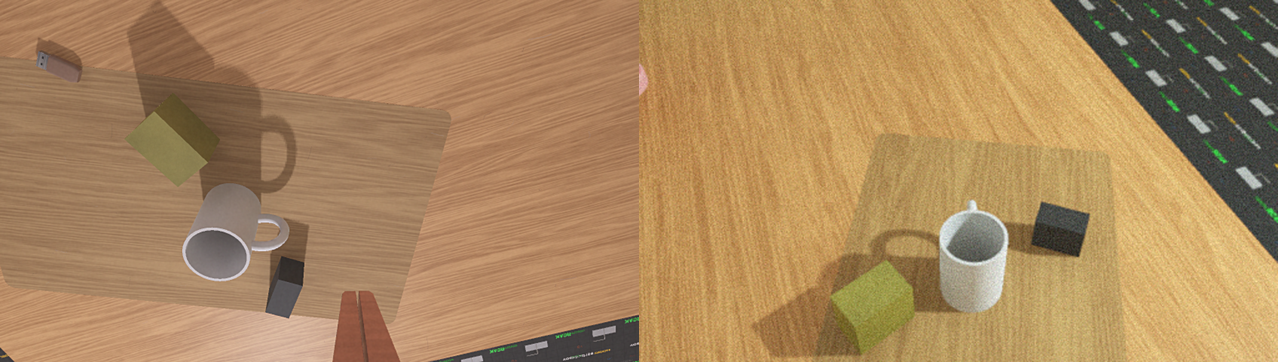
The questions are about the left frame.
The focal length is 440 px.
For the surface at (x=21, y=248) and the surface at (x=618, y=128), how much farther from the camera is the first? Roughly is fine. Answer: 9 cm.
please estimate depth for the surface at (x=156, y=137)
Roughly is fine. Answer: 41 cm.
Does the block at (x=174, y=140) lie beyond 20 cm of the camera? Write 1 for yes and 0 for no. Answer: 1
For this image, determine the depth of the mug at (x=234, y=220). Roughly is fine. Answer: 44 cm.
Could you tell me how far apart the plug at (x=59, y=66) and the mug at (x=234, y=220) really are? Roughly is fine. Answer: 23 cm.
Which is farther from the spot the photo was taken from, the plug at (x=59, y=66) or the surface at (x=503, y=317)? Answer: The surface at (x=503, y=317).
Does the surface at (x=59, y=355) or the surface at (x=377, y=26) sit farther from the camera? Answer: The surface at (x=59, y=355).
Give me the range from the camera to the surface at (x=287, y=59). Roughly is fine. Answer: 43 cm.
